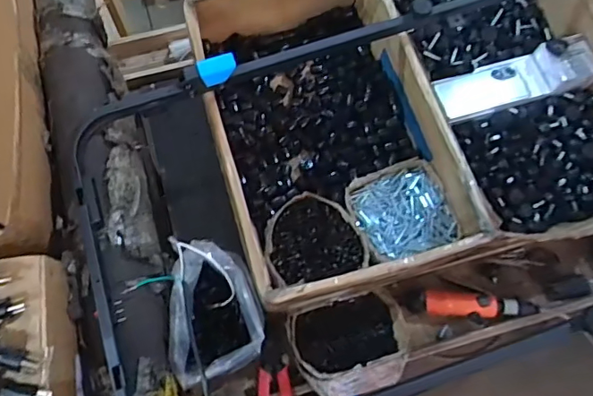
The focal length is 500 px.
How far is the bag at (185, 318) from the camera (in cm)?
74.0
